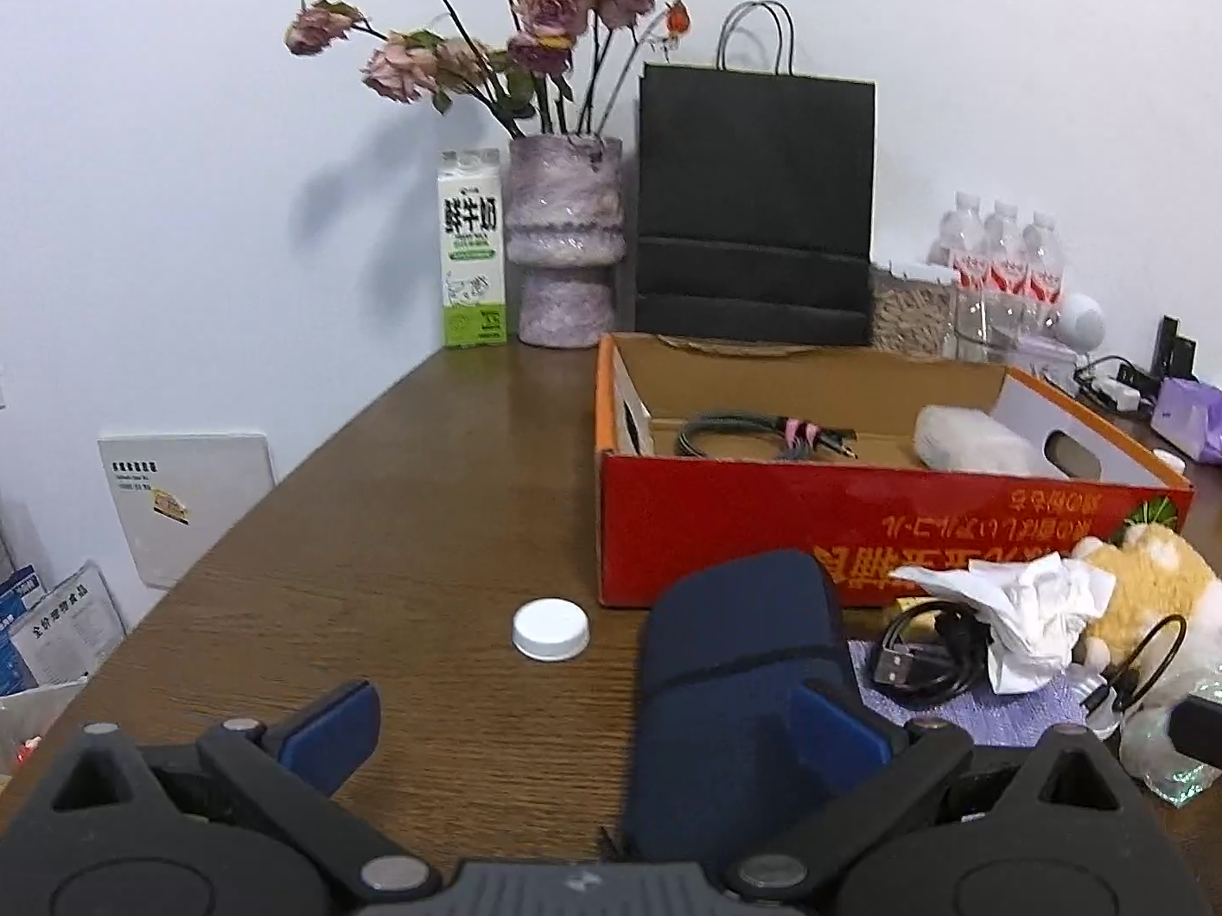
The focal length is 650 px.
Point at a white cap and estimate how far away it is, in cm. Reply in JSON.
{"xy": [550, 627], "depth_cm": 25.7}
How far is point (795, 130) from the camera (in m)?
0.564
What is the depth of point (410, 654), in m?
0.256
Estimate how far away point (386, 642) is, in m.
0.264
